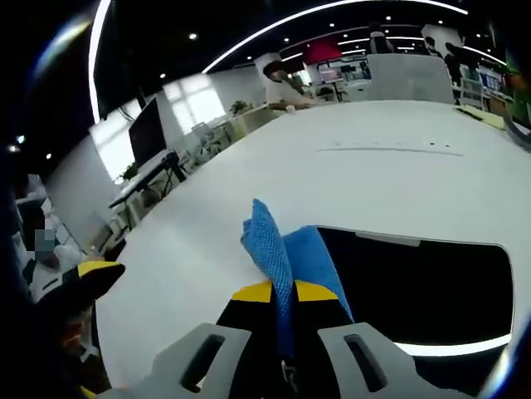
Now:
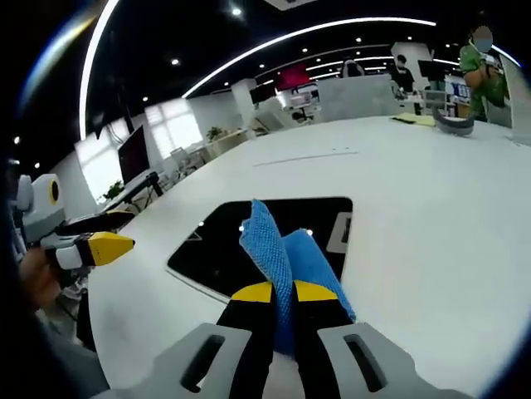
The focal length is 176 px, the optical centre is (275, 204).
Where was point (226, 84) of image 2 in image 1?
[248, 58]
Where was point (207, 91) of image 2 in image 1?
[229, 65]
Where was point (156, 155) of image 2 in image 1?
[176, 132]
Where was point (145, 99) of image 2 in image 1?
[163, 76]
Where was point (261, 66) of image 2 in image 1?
[286, 39]
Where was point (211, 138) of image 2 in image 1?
[235, 113]
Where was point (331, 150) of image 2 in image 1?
[418, 144]
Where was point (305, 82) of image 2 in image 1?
[335, 57]
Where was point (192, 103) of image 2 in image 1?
[213, 78]
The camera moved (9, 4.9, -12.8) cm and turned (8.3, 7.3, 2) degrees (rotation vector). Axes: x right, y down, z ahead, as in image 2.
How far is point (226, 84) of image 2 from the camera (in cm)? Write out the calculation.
Same point in image 1: (248, 58)
Lens distortion: too large to triangulate
Estimated depth ≈ 481.3 cm
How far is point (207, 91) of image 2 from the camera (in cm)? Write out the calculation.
Same point in image 1: (229, 65)
Lens distortion: too large to triangulate
Estimated depth ≈ 461.6 cm
